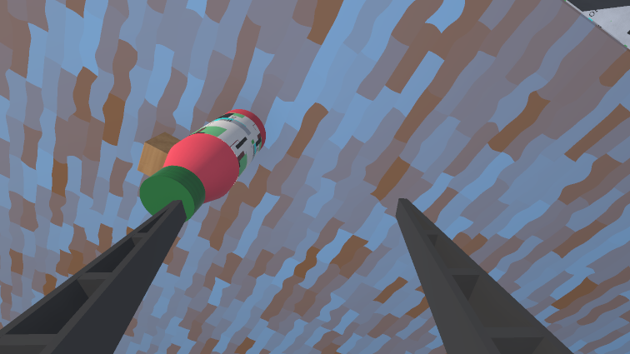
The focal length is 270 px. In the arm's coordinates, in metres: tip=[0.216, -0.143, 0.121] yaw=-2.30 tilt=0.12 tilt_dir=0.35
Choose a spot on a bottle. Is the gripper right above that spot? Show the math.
Bottle: at (205, 163)
Going straight down, the gripper lands at: (315, 130)
Offset right in the picture ≈ -0.056 m
Offset up in the picture ≈ 0.007 m (measured parallel to the ground, though from here the point appears below the landing spot)
Picture right, in the arm's axes = (cos(yaw), sin(yaw)) = (cos(-2.30), sin(-2.30)) = (-0.666, -0.746)
Picture up, in the arm's axes = (-sin(yaw), cos(yaw)) = (0.746, -0.666)
Move = offset right · picture right + offset up · picture up = -0.056 · (-0.666, -0.746) + 0.007 · (0.746, -0.666) = (0.043, 0.037) m
New position = tip + move = (0.216, -0.143) + (0.043, 0.037) = (0.259, -0.106) m
Length of the move = √(0.043² + 0.037²) = 0.057 m
Lined up (within 0.02 m)? 0.057 ≥ 0.02, so no
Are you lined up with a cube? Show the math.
Cube: at (156, 153)
Going straight down, the gripper lands at: (315, 130)
Offset right in the picture ≈ -0.135 m
Offset up in the picture ≈ -0.015 m
Picture right, in the arm's axes = (cos(yaw), sin(yaw)) = (cos(-2.30), sin(-2.30)) = (-0.666, -0.746)
Picture up, in the arm's axes = (-sin(yaw), cos(yaw)) = (0.746, -0.666)
Move = offset right · picture right + offset up · picture up = -0.135 · (-0.666, -0.746) + (-0.015) · (0.746, -0.666) = (0.079, 0.111) m
New position = tip + move = (0.216, -0.143) + (0.079, 0.111) = (0.295, -0.032) m
Length of the move = √(0.079² + 0.111²) = 0.136 m
Lined up (within 0.02 m)? 0.136 ≥ 0.02, so no
